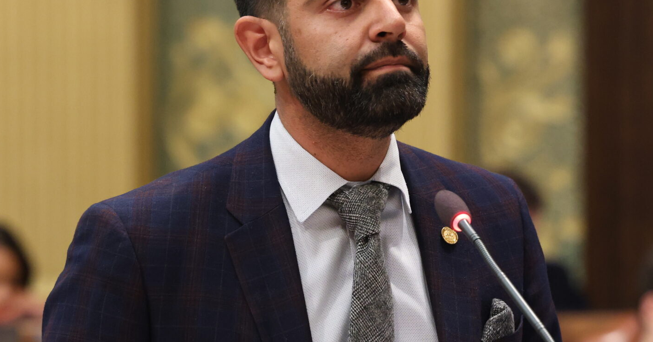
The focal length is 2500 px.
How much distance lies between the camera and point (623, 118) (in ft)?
38.9

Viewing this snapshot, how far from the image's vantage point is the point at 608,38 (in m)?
11.9

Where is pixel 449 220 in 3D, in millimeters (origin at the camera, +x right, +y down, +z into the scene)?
(144, 59, 2934)

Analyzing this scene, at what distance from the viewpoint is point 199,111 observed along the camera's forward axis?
12.1m

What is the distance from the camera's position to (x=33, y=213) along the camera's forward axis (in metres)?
11.4

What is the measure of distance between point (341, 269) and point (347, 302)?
2.2 inches

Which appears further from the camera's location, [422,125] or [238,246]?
[422,125]

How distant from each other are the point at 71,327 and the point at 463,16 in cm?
931

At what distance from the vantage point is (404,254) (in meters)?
3.02

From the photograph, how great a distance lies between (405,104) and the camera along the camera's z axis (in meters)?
2.82

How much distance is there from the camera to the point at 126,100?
11565mm

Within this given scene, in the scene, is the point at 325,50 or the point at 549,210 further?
the point at 549,210

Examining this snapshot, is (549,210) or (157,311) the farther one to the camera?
(549,210)

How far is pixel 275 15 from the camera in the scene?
9.56 feet

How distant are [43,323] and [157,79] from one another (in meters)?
9.29

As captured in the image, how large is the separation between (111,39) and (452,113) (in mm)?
1611

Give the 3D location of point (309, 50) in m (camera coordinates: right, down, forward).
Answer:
(-0.02, -0.14, 2.84)

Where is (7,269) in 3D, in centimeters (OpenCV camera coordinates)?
(-120, 37, 944)

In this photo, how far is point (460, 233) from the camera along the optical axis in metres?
3.05

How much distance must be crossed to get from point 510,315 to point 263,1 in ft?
1.56

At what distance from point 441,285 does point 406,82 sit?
10.8 inches
